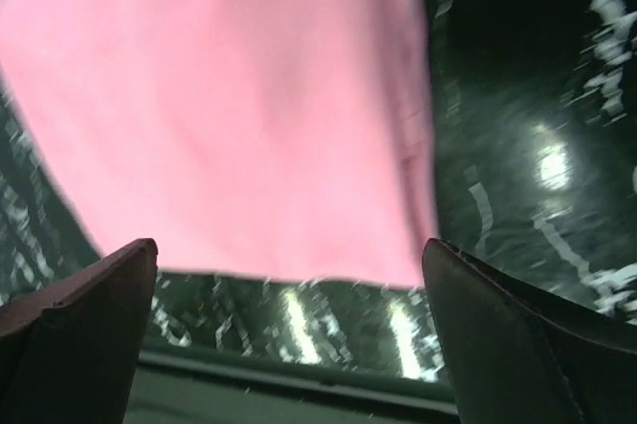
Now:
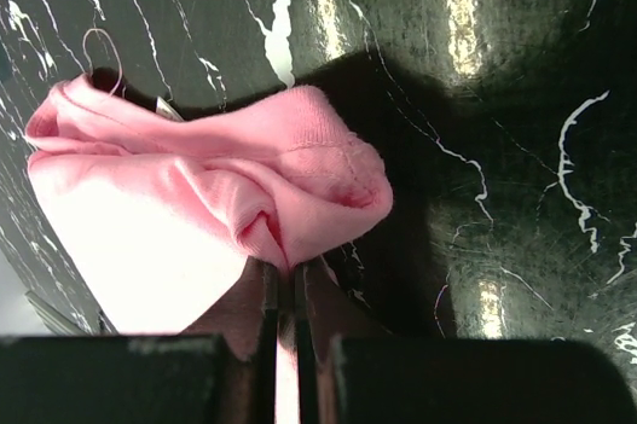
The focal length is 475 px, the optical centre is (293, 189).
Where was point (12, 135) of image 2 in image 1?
out of view
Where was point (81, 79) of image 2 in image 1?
out of view
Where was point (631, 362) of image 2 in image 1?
out of view
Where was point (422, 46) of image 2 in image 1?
out of view
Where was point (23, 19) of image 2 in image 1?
out of view
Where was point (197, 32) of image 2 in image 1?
out of view
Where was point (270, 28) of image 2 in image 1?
out of view
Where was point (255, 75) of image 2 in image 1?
out of view
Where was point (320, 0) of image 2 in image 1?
out of view
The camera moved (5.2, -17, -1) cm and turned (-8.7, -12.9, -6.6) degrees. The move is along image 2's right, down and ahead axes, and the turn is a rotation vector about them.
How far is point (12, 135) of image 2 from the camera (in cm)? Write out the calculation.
Same point in image 1: out of view, so can't triangulate
Depth by eye ~ 37.7 cm
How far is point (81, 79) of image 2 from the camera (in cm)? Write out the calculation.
Same point in image 1: out of view, so can't triangulate
Depth by eye ~ 22.3 cm
